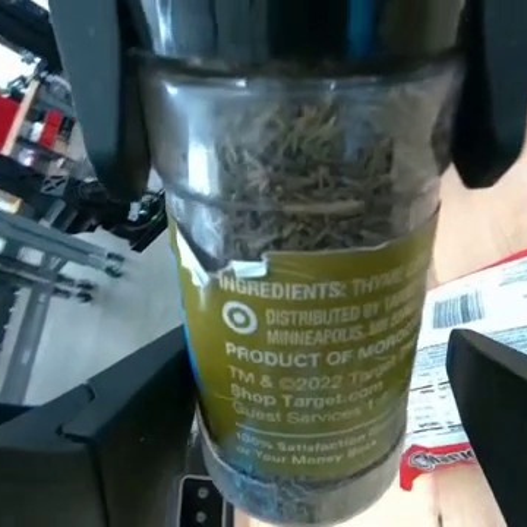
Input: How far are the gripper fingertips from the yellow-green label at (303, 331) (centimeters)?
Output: Roughly 4.5 cm.
